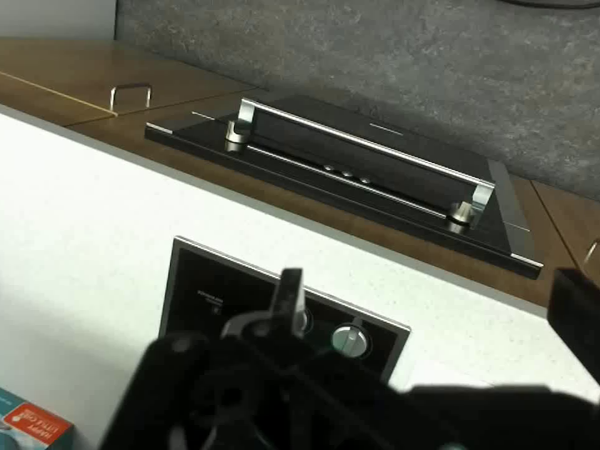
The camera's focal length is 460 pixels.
sensor-to-cooktop at column 203, row 282 distance (m):
0.577
pixel column 0, row 70 camera range (m):
0.823
pixel column 572, row 50 z distance from camera (m):
1.100
viewer distance to pixel column 434, row 191 (m):
0.742
